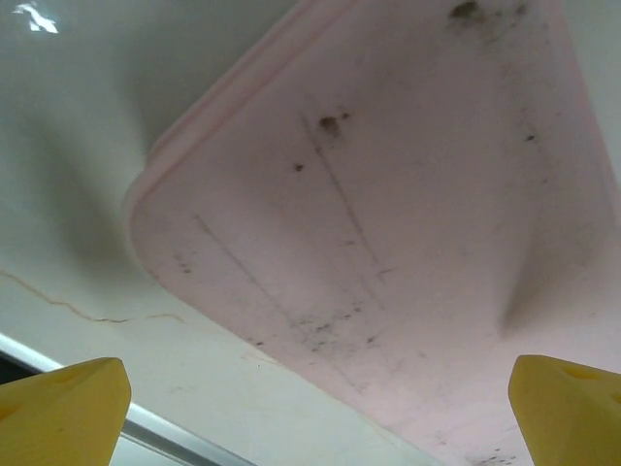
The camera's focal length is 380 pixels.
Question: Given the spot at (340,124) and the spot at (491,392), return the one farther from the camera.
Answer: The spot at (491,392)

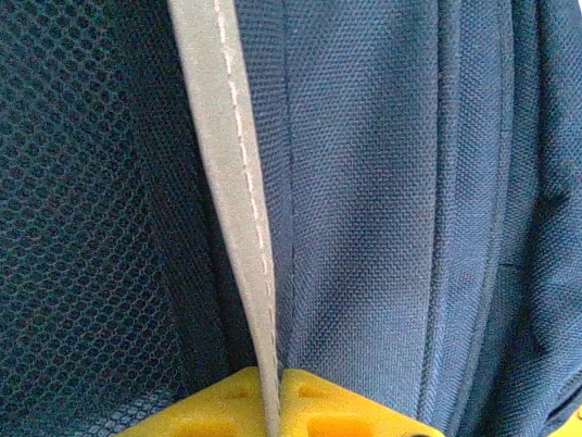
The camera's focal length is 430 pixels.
Question: Given the spot at (302,104) and the spot at (490,303), return the one farther from the camera.
Answer: The spot at (490,303)

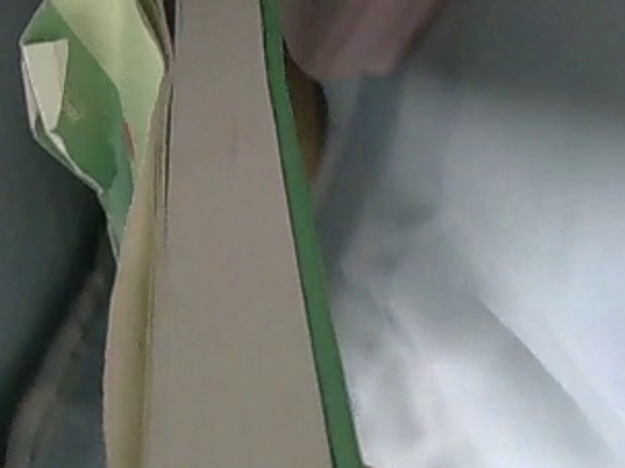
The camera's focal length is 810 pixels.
Question: Given the spot at (254,3) and the spot at (213,168), return the one farther from the camera.
Answer: The spot at (254,3)

